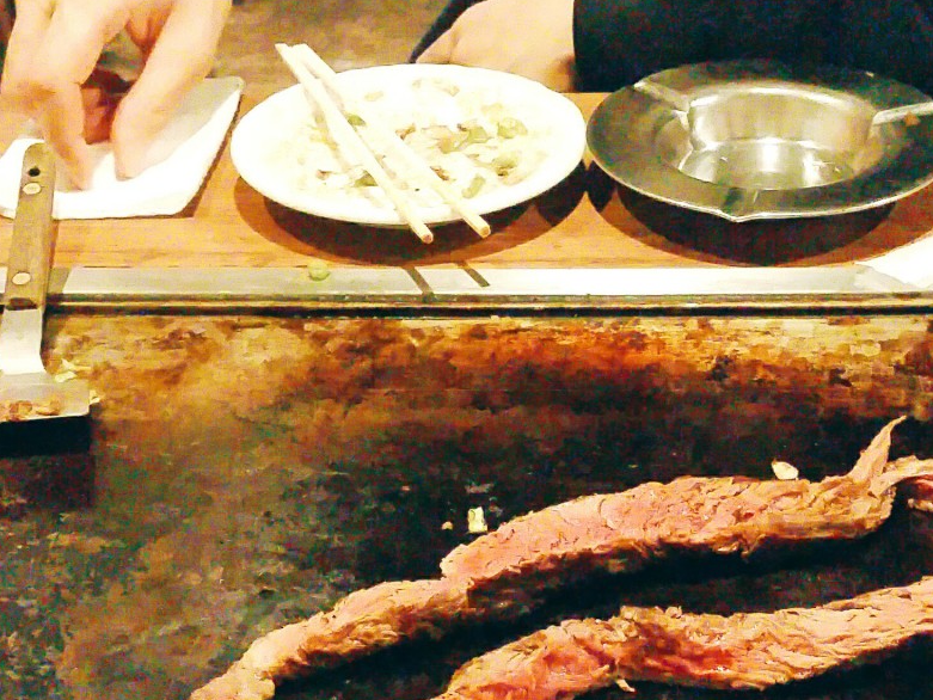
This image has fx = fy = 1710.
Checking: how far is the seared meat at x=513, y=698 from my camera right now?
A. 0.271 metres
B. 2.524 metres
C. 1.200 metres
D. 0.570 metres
D
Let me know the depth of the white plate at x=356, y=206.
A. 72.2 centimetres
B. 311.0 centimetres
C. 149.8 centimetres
A
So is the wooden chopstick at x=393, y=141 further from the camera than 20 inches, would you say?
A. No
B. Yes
B
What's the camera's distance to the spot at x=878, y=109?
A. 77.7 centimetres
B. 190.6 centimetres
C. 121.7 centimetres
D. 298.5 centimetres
A
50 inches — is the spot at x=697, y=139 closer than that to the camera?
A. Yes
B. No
A
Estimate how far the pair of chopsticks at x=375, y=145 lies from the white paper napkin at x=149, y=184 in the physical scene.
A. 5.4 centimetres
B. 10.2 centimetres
B
